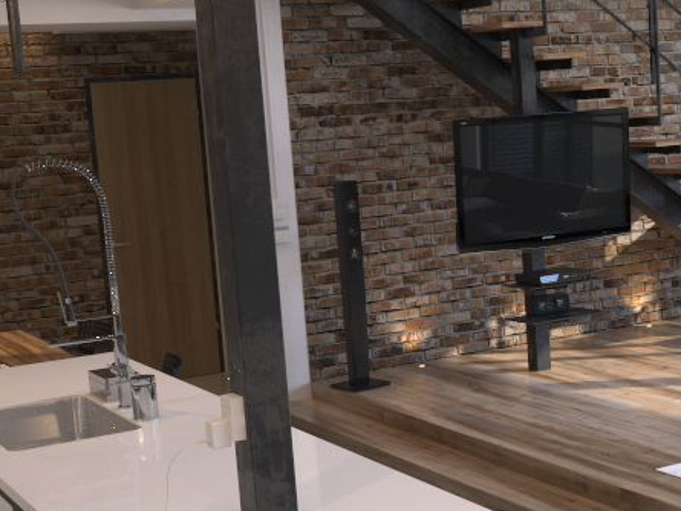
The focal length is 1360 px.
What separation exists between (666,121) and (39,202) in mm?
4279

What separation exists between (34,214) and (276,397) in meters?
6.49

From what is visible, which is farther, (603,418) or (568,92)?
(568,92)

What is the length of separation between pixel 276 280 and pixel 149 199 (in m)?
6.65

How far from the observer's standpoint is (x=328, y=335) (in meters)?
8.25

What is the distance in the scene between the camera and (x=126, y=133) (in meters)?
9.43

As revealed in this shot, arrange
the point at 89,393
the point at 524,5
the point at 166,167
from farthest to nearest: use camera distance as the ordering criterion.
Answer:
the point at 166,167 → the point at 524,5 → the point at 89,393

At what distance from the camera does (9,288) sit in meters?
9.18

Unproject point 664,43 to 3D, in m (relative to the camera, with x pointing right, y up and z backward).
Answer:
(1.94, 1.27, -8.02)

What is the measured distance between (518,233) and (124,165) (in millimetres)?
3071

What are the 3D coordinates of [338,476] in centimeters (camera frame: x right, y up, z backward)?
(0, -55, -339)

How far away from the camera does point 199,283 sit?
9.73m

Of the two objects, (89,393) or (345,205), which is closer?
(89,393)

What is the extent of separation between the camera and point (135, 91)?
9443mm

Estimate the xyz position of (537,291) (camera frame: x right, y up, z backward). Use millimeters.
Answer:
(1163, -211, -7928)

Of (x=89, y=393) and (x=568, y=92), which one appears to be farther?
(x=568, y=92)

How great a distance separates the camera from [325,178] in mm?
8175

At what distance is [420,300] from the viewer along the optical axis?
27.9 feet

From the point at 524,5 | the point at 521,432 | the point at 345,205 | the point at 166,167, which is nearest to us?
the point at 521,432

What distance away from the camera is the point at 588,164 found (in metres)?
7.85

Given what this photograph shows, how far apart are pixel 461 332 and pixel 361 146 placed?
4.53 ft

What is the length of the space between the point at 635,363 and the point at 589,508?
255 cm

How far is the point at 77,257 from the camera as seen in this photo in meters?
9.35
